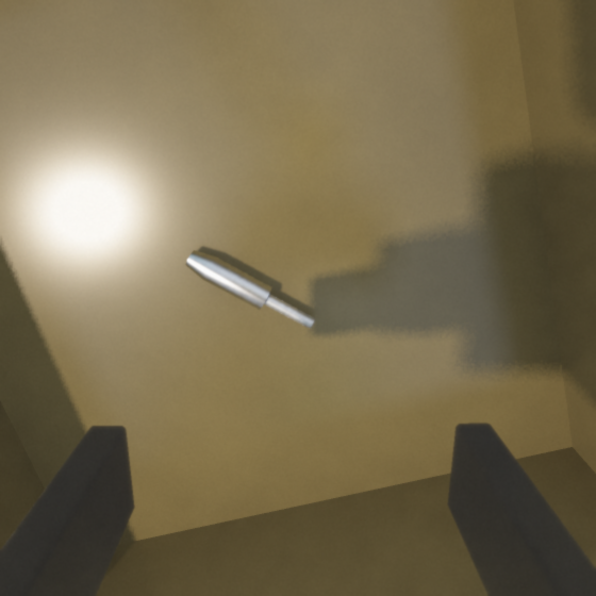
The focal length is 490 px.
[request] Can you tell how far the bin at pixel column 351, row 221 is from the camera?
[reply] 6.2 in
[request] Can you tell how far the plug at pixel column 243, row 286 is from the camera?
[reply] 6.1 in
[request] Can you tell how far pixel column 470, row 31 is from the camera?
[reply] 5.6 in
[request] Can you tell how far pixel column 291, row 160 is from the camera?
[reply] 6.0 in
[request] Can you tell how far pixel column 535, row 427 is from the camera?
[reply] 7.0 in
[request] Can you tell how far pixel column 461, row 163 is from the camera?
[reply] 6.0 in
